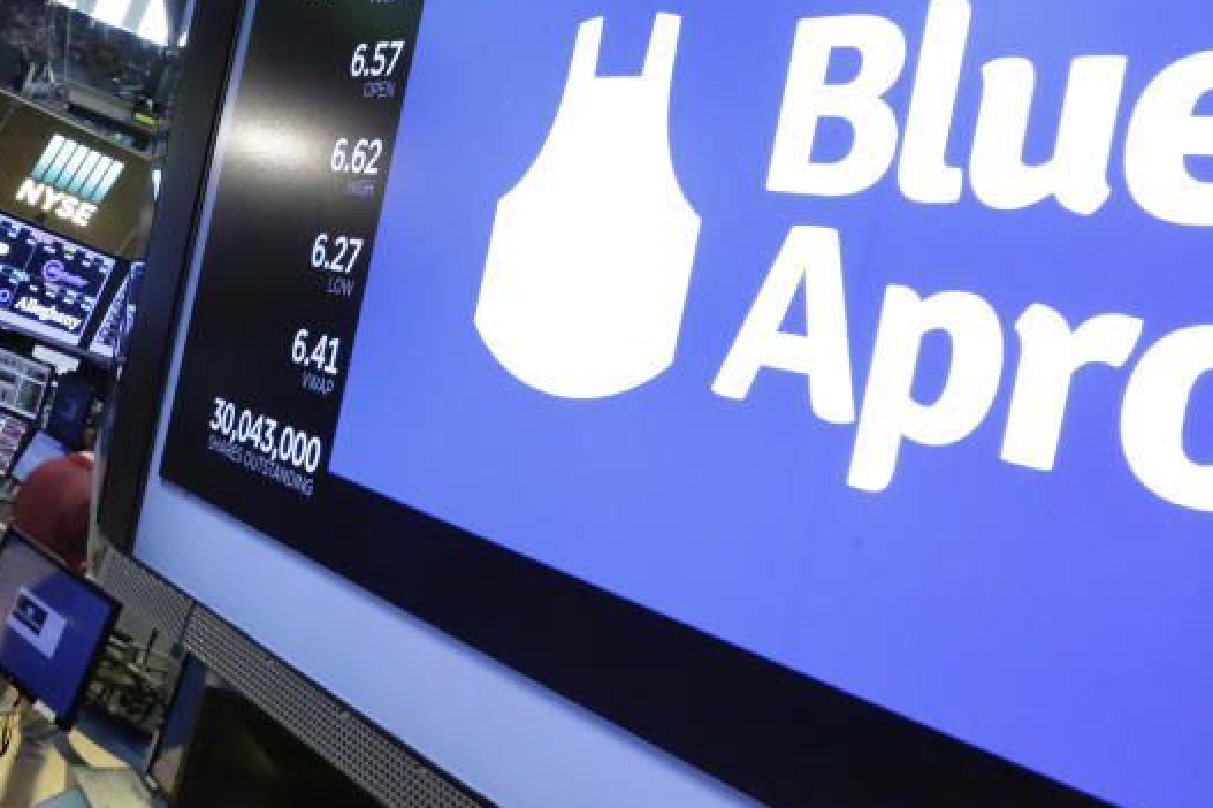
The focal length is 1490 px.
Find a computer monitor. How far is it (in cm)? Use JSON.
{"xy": [40, 624], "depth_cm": 305.1}
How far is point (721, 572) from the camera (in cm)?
152.0
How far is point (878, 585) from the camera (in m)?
1.41
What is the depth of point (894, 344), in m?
1.44
